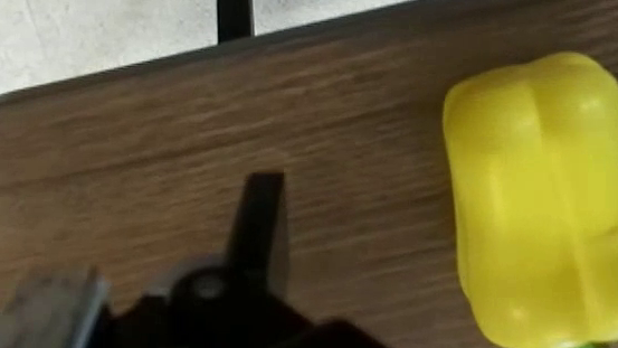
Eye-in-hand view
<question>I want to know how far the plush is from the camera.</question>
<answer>not visible</answer>
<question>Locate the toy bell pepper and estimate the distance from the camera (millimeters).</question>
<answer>[557, 212], 132 mm</answer>
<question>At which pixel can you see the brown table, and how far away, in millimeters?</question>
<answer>[350, 154], 197 mm</answer>
